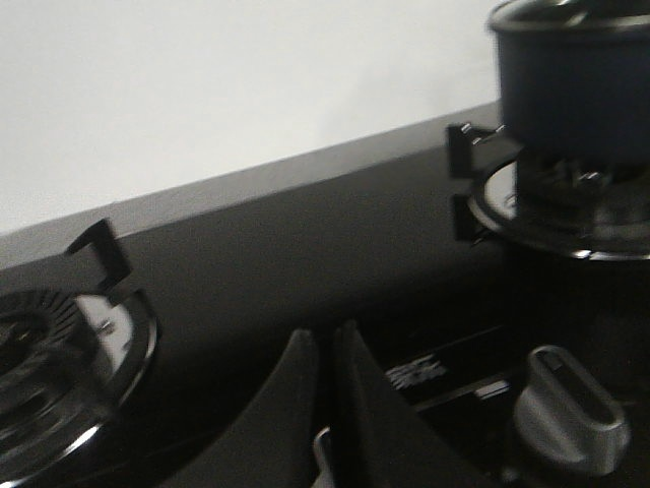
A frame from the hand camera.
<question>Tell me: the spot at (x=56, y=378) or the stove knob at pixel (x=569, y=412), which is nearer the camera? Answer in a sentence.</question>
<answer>Between the spot at (x=56, y=378) and the stove knob at pixel (x=569, y=412), the one more in the foreground is the stove knob at pixel (x=569, y=412).</answer>
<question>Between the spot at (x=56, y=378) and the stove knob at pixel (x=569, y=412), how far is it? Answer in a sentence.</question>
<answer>In the real scene, the stove knob at pixel (x=569, y=412) and the spot at (x=56, y=378) are separated by 10.5 inches, point to point.</answer>
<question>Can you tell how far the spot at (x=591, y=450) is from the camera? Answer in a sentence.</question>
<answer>Along the camera's viewing axis, the spot at (x=591, y=450) is 7.9 inches out.</answer>
